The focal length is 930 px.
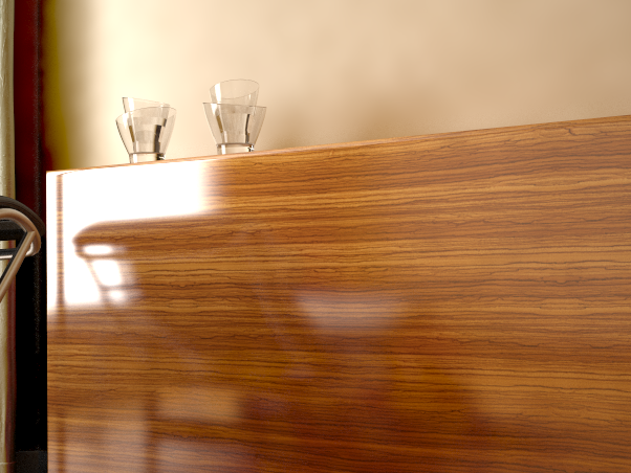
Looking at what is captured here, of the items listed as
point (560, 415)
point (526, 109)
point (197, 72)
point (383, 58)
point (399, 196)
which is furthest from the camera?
point (197, 72)

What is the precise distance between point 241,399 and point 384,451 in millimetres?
339

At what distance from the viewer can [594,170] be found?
1.67m

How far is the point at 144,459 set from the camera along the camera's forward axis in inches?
83.5

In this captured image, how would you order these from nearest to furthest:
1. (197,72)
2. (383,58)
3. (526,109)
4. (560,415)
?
(560,415) → (526,109) → (383,58) → (197,72)

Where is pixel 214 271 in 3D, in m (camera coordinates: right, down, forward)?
(-0.22, 0.08, 2.04)

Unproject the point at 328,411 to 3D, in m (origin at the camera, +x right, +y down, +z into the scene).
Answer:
(0.03, 0.36, 1.90)

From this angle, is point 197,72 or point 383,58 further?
point 197,72

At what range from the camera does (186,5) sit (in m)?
2.63

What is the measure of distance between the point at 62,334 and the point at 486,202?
1099 millimetres

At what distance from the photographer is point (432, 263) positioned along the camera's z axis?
5.92ft

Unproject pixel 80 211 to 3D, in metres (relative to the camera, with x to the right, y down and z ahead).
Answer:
(-0.57, -0.06, 2.22)

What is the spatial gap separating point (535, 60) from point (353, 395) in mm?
894

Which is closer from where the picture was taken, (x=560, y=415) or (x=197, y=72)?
(x=560, y=415)

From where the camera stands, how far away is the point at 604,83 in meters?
2.09

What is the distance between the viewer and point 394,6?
2.33 m

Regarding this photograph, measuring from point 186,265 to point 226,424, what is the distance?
36cm

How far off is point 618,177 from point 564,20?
2.05 ft

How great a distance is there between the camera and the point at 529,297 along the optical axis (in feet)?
5.64

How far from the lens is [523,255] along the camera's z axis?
5.66ft

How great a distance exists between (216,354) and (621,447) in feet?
2.77

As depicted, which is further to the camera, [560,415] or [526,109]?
[526,109]

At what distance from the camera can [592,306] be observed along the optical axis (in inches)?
65.7
